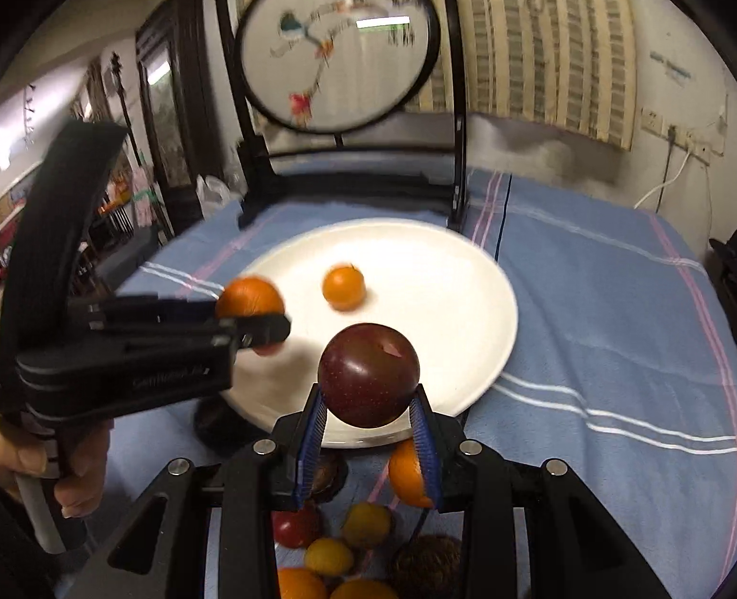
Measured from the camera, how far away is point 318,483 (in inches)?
5.66

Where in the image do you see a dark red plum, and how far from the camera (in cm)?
(369,375), 9.9 cm

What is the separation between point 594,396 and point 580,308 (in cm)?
10.4

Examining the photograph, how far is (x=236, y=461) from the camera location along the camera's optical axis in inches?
2.55

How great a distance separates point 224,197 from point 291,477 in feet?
4.139

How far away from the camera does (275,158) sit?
432 mm

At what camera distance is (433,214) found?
401mm

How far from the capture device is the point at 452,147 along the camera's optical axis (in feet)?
1.043

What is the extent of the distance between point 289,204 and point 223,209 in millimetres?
160

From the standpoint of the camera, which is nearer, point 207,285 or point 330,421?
point 330,421

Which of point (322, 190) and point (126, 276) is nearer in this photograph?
point (322, 190)

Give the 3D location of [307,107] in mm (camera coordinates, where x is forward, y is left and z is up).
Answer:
(348, 87, 274)

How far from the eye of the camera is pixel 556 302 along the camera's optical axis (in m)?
0.250

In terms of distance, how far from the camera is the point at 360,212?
42.3cm

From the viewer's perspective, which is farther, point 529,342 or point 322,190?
point 322,190

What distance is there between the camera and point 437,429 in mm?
85

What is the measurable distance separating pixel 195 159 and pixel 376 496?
1590 millimetres

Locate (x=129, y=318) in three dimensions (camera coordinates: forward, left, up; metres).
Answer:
(0.122, 0.132, -0.008)
